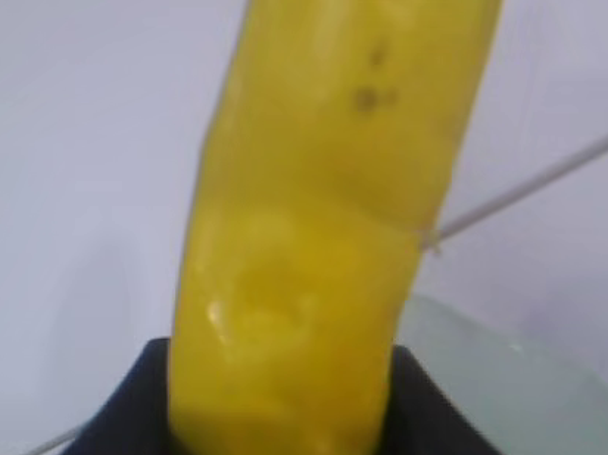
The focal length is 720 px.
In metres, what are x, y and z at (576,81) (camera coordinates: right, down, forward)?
(0.149, -0.080, 0.406)

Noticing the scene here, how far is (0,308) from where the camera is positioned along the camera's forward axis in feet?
1.346

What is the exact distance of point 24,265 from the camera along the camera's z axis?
16.70 inches

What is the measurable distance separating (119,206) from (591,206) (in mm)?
260

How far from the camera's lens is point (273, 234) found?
93mm

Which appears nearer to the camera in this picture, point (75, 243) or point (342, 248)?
point (342, 248)

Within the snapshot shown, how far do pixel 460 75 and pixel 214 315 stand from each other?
0.047 m

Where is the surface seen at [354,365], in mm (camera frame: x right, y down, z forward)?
(6, 18, 96)

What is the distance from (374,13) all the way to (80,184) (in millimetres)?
387

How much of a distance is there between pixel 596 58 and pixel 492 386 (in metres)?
0.214

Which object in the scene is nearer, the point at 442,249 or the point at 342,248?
the point at 342,248

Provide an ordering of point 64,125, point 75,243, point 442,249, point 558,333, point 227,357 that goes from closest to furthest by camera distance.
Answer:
point 227,357 < point 558,333 < point 442,249 < point 75,243 < point 64,125

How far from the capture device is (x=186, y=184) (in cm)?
43.1

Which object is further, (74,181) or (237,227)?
(74,181)

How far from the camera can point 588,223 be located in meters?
0.359

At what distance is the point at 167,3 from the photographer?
529 millimetres

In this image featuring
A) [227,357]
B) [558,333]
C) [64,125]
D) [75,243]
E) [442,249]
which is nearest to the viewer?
[227,357]

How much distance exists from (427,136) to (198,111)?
0.377m

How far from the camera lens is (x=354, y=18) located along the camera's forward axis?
93mm

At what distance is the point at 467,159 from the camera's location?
39.4cm

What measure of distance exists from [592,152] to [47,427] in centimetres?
31.0

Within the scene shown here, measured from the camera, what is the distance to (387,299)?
0.100m

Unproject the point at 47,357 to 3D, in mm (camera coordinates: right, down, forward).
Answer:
(-138, 70, 386)
